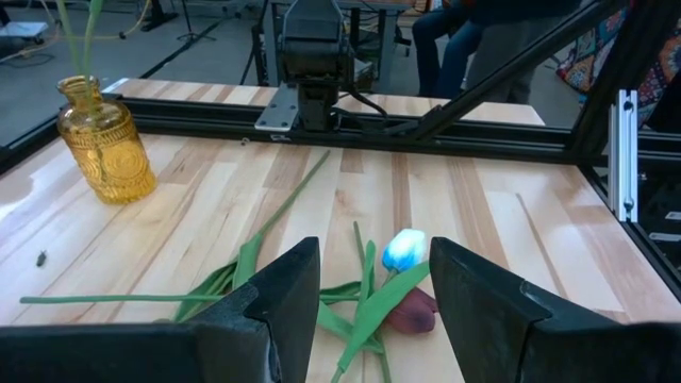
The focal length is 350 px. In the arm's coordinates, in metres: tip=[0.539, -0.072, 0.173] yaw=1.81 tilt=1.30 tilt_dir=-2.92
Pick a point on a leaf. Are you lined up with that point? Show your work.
Leaf: at (330, 320)
Where the gripper would land if lowered vertically: below the image
Gap right in the image ~ -0.014 m
Gap up in the image ~ 0.079 m
Image right, in the arm's axes = (cos(yaw), sin(yaw)) = (cos(1.81), sin(1.81)) = (-0.237, 0.972)
Image up, in the arm's axes = (-sin(yaw), cos(yaw)) = (-0.972, -0.237)
Move = gap right * image right + gap up * image up = -0.014 * (-0.237, 0.972) + 0.079 * (-0.972, -0.237) = (-0.073, -0.032) m
New position = tip + move = (0.539, -0.072) + (-0.073, -0.032) = (0.466, -0.104) m
Distance to move = sqrt((-0.073)**2 + (-0.032)**2) = 0.080 m
Lined up (within 0.02 m)? 0.080 >= 0.02, so no
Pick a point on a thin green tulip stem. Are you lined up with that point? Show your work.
Thin green tulip stem: at (88, 298)
Where the gripper would land if lowered vertically: below the image
Gap right in the image ~ -0.217 m
Gap up in the image ~ 0.104 m
Image right, in the arm's axes = (cos(yaw), sin(yaw)) = (cos(1.81), sin(1.81)) = (-0.237, 0.972)
Image up, in the arm's axes = (-sin(yaw), cos(yaw)) = (-0.972, -0.237)
Move = gap right * image right + gap up * image up = -0.217 * (-0.237, 0.972) + 0.104 * (-0.972, -0.237) = (-0.050, -0.236) m
New position = tip + move = (0.539, -0.072) + (-0.050, -0.236) = (0.489, -0.308) m
Distance to move = sqrt((-0.050)**2 + (-0.236)**2) = 0.241 m
Lined up (within 0.02 m)? 0.241 >= 0.02, so no
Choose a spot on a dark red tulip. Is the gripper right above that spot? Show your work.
Dark red tulip: at (410, 318)
Where the gripper would land if lowered vertically: below the image
Gap right in the image ~ 0.045 m
Gap up in the image ~ 0.076 m
Image right, in the arm's axes = (cos(yaw), sin(yaw)) = (cos(1.81), sin(1.81)) = (-0.237, 0.972)
Image up, in the arm's axes = (-sin(yaw), cos(yaw)) = (-0.972, -0.237)
Move = gap right * image right + gap up * image up = 0.045 * (-0.237, 0.972) + 0.076 * (-0.972, -0.237) = (-0.085, 0.026) m
New position = tip + move = (0.539, -0.072) + (-0.085, 0.026) = (0.454, -0.046) m
Distance to move = sqrt((-0.085)**2 + 0.026**2) = 0.089 m
Lined up (within 0.02 m)? 0.089 >= 0.02, so no
